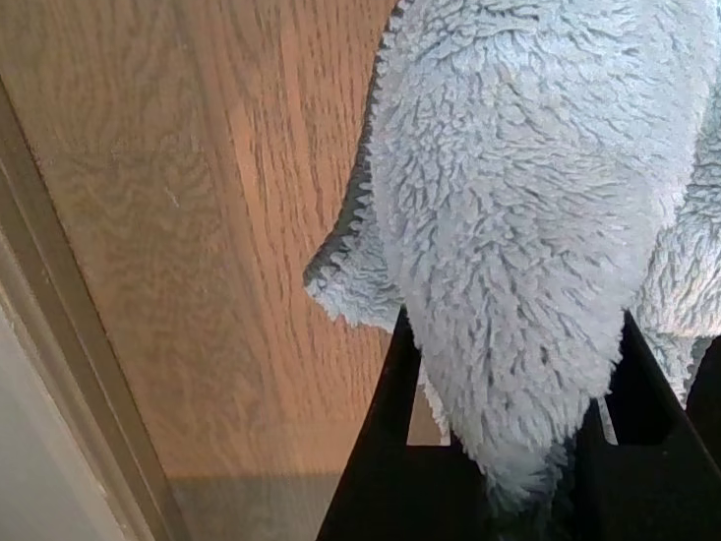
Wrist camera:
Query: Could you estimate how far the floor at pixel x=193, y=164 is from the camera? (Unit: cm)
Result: 47.3
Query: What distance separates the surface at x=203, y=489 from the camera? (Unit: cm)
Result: 72.3
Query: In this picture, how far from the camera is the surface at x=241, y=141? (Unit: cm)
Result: 46.1
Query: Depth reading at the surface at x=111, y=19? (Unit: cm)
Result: 41.2
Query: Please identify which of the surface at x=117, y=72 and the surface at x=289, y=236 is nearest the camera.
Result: surface at x=117, y=72
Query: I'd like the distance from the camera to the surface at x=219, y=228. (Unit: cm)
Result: 50.7
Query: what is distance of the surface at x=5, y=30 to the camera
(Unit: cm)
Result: 41.6
